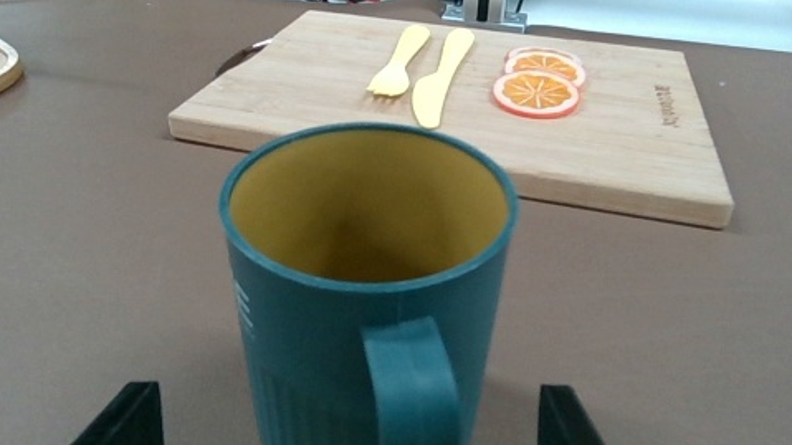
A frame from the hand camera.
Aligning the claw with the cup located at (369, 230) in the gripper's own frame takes 0.3 centimeters right and 3.8 centimeters up.
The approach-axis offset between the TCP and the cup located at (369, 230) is 6.7 centimeters.
